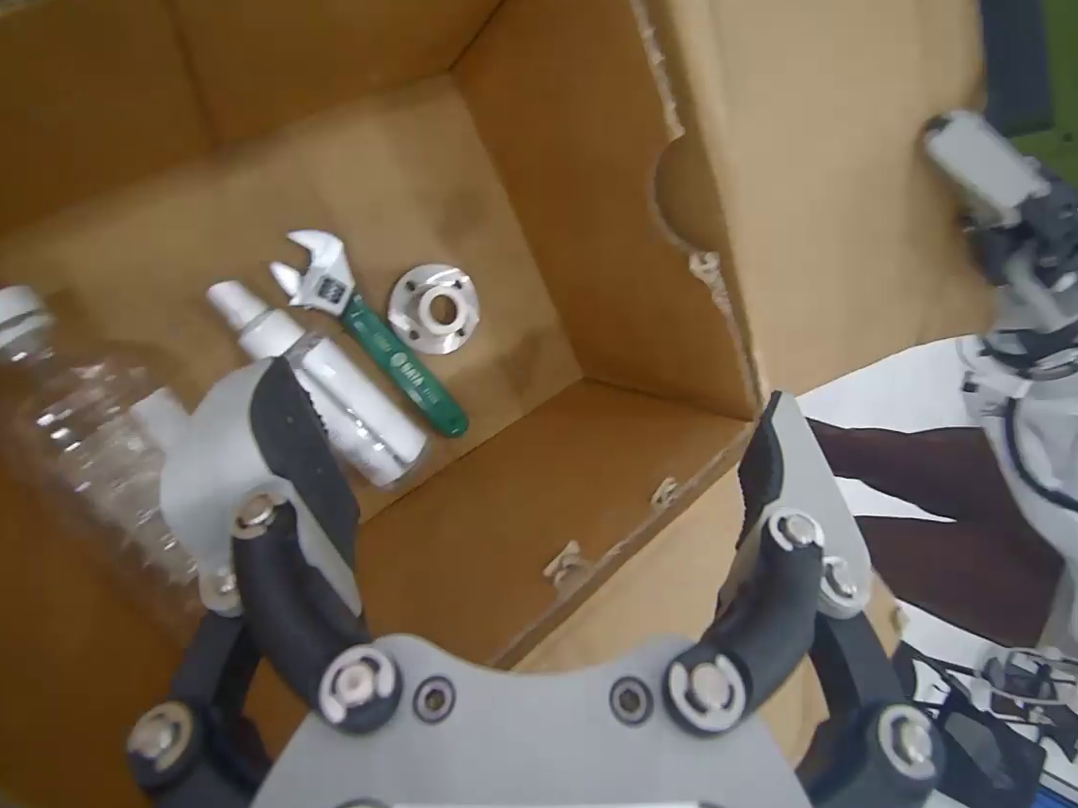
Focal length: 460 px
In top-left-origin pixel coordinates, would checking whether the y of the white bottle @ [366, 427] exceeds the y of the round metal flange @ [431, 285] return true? Yes
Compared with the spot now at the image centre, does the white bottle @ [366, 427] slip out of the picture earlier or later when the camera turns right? Earlier
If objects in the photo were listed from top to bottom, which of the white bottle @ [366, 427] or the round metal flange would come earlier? The round metal flange
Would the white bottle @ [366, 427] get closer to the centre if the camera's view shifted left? Yes
